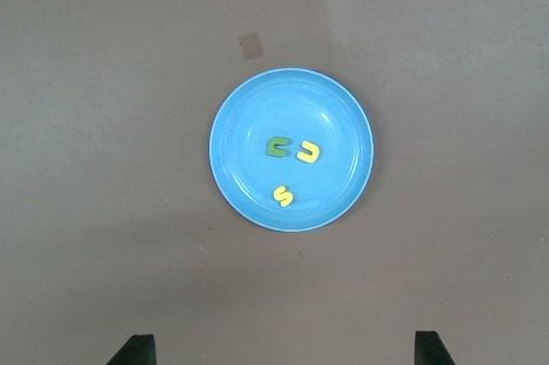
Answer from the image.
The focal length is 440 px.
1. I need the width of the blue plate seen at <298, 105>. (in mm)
About 198 millimetres.
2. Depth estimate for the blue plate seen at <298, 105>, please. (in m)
Its depth is about 0.540 metres.
